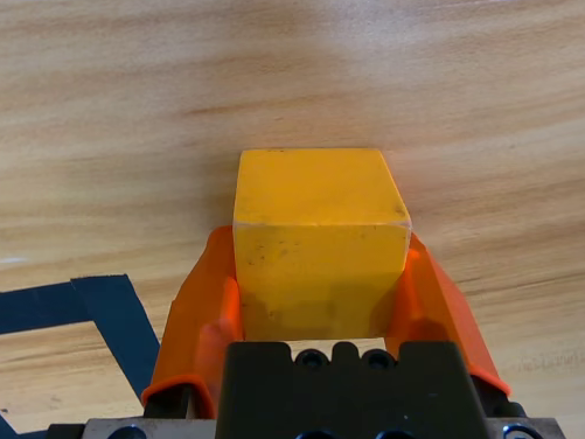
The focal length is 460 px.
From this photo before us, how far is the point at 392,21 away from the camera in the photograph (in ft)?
0.37

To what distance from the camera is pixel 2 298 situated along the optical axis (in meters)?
0.16

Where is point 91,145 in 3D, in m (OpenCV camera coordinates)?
(-0.057, -0.021, 0.128)

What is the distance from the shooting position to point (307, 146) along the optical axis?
132 mm

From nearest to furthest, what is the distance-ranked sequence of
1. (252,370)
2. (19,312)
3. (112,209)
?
(252,370) < (112,209) < (19,312)

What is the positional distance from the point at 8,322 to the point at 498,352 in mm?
193

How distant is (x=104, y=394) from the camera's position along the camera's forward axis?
194 mm

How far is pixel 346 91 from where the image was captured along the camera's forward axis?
0.405 feet

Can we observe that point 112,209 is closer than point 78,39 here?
No

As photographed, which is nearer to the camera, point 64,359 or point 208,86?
point 208,86

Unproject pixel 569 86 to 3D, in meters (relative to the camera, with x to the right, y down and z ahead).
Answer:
(0.077, -0.037, 0.126)

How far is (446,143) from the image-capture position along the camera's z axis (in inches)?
5.27

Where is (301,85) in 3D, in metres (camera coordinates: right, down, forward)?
(0.003, -0.036, 0.122)

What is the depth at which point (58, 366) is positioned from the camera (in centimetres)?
18.2

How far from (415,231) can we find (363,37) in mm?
66

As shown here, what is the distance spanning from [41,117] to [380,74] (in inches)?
3.62

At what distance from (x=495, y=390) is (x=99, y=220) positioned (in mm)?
118

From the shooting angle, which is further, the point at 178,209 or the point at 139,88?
the point at 178,209

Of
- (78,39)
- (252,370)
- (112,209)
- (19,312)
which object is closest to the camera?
(252,370)

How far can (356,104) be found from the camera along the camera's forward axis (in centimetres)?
12.6

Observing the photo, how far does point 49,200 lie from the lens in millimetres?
138

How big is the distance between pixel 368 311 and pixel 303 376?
0.174 feet

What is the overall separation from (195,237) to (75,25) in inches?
2.72
